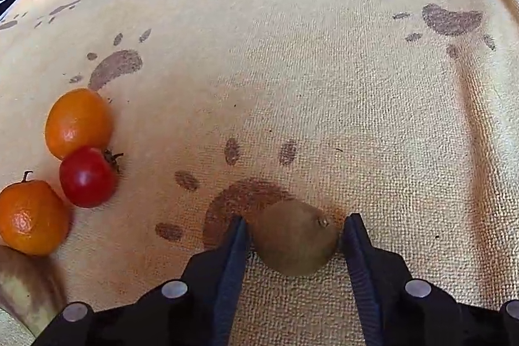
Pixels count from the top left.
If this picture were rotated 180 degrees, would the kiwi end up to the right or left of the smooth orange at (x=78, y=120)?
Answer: Left.
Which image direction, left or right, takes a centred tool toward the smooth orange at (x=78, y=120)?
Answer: Left.
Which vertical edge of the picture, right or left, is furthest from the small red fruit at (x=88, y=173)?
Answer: Right.
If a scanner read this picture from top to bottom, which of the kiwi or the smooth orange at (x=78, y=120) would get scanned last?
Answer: The kiwi.
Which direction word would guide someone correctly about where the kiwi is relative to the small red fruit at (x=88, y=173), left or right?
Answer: Right.
